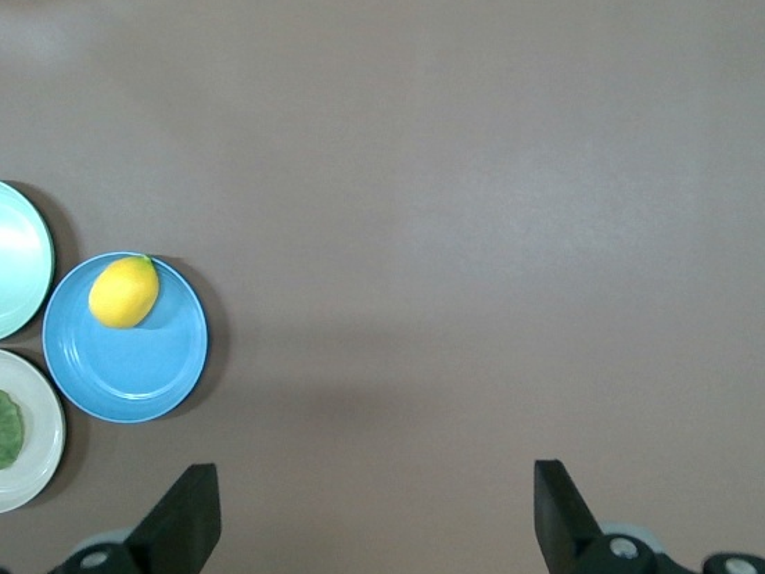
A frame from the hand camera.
Prompt: With the gripper camera view in mind, would the lemon at pixel (125, 289) be wider than 20 centimeters?
Response: no

Prompt: Determine whether the blue plate at pixel (130, 375) must move left or right to become horizontally centred in the image.
Response: right

